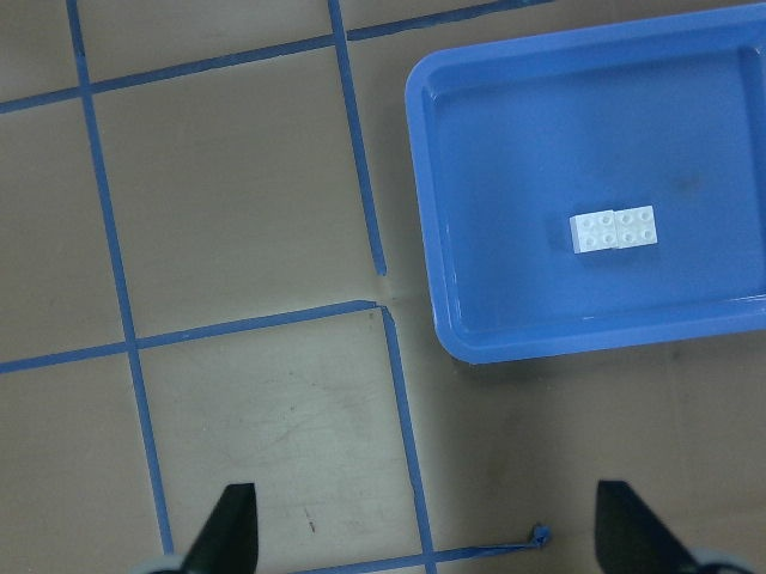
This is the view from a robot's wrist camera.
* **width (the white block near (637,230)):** 3.1 centimetres
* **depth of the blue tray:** 49.2 centimetres
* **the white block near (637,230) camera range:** 47.0 centimetres
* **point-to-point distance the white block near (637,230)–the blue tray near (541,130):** 12.0 centimetres
